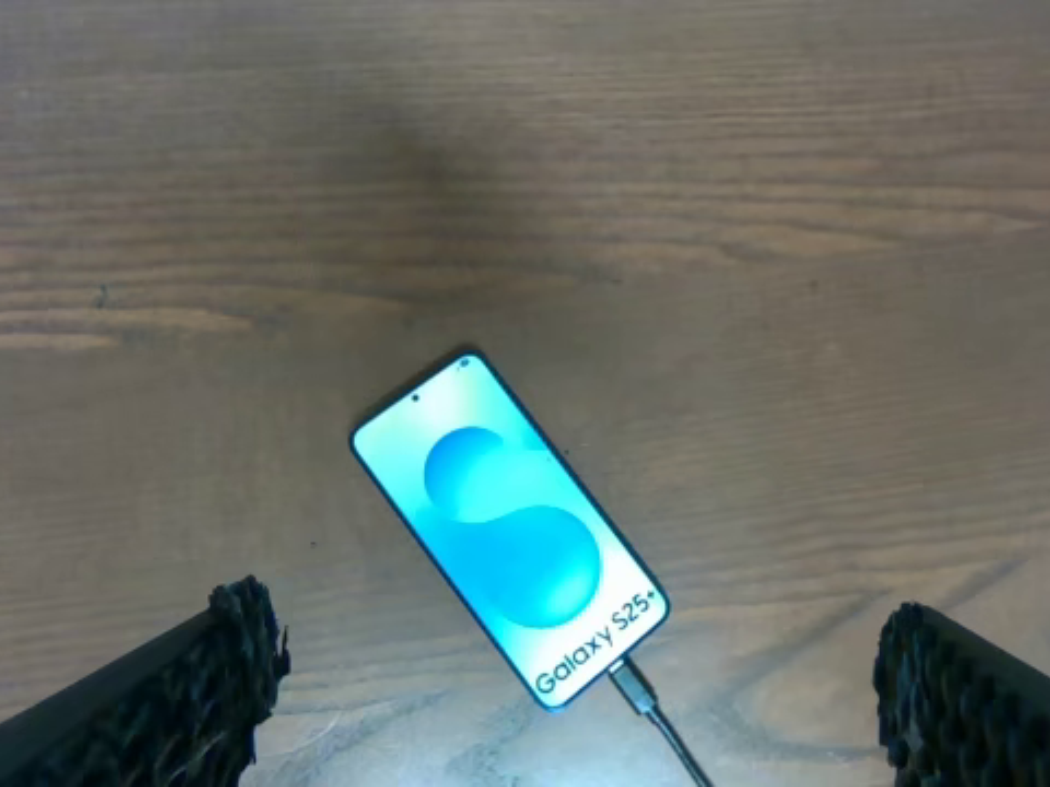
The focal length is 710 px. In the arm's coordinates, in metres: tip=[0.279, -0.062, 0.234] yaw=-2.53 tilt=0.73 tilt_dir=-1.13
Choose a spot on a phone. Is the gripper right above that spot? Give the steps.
Phone: at (541, 567)
Going straight down, the gripper lands at: (497, 599)
Gap right in the image ≈ 0.019 m
Gap up in the image ≈ 0.015 m
Image right, in the arm's axes = (cos(yaw), sin(yaw)) = (cos(-2.53), sin(-2.53)) = (-0.819, -0.574)
Image up, in the arm's axes = (-sin(yaw), cos(yaw)) = (0.574, -0.819)
Move = gap right · image right + gap up · image up = 0.019 · (-0.819, -0.574) + 0.015 · (0.574, -0.819) = (-0.007, -0.023) m
Goal = tip + move = (0.279, -0.062) + (-0.007, -0.023) = (0.272, -0.085) m
Distance to move = √((-0.007)² + (-0.023)²) = 0.024 m
Lined up (within 0.02 m)? 0.024 ≥ 0.02, so no
